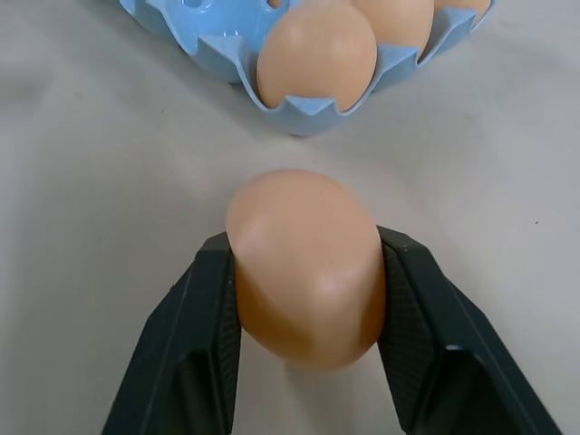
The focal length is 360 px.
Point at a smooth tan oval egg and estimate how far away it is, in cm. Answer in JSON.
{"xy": [304, 242], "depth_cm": 7.3}
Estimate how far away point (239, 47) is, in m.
0.142
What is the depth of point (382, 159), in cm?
14.9
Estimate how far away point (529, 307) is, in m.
0.112
